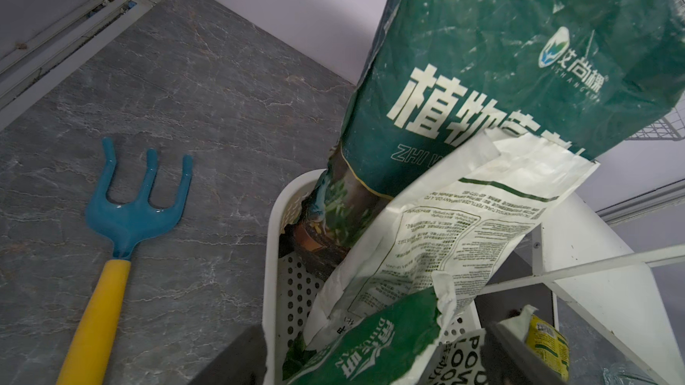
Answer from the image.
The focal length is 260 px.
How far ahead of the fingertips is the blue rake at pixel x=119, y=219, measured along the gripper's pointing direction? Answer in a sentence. Only counting the approach direction, the blue rake at pixel x=119, y=219 is forward of the fingertip plane by 147 mm.
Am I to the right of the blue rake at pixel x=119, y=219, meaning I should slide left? yes
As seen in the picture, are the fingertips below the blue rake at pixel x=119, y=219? Yes.
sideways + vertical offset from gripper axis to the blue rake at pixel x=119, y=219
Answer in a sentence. To line the gripper up with the blue rake at pixel x=119, y=219 in its own frame, it should move 240 mm to the left and 46 mm down.
